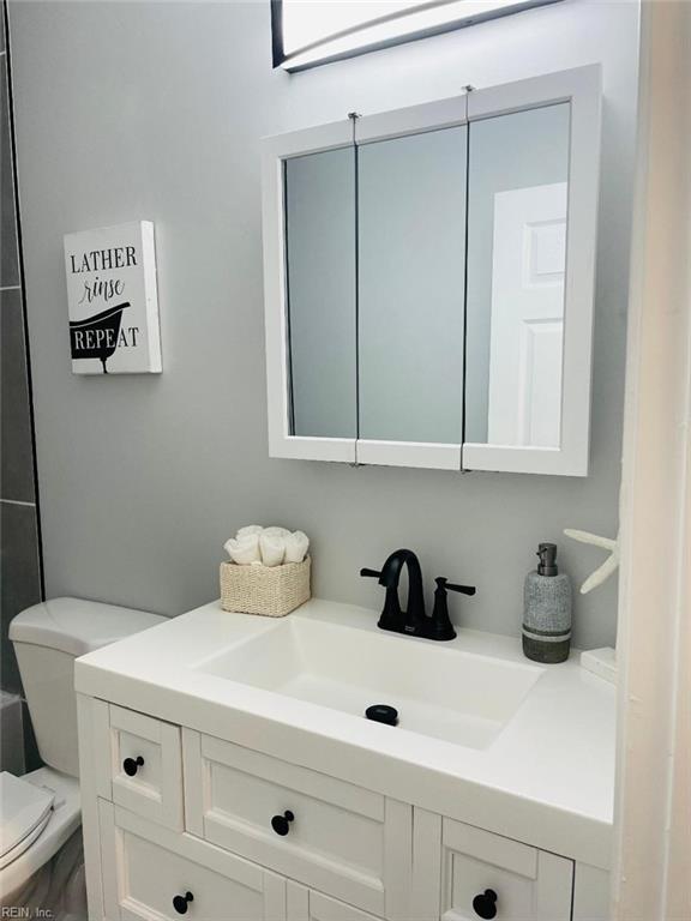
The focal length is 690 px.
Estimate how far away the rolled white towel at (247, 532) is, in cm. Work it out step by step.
Edge pixels: (235, 533), (263, 529)
Real size ≈ 5.9 cm
Apparent size = √((263 - 235)² + (533 - 529)²) = 28 px
Depth = focal length · real size / apparent size = 690 · 5.9 / 28 = 145.4 cm
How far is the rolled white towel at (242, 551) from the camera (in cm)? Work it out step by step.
Edge pixels: (224, 549), (259, 549)
Real size ≈ 7.2 cm
Apparent size = 259 - 224 = 35 px
Depth = focal length · real size / apparent size = 690 · 7.2 / 35 = 141.9 cm
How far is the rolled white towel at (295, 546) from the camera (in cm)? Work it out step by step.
Edge pixels: (297, 530), (297, 563)
Real size ≈ 6.9 cm
Apparent size = 563 - 530 = 33 px
Depth = focal length · real size / apparent size = 690 · 6.9 / 33 = 144.3 cm
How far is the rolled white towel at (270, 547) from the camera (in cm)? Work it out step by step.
Edge pixels: (272, 528), (272, 567)
Real size ≈ 8.0 cm
Apparent size = 567 - 528 = 39 px
Depth = focal length · real size / apparent size = 690 · 8.0 / 39 = 141.5 cm
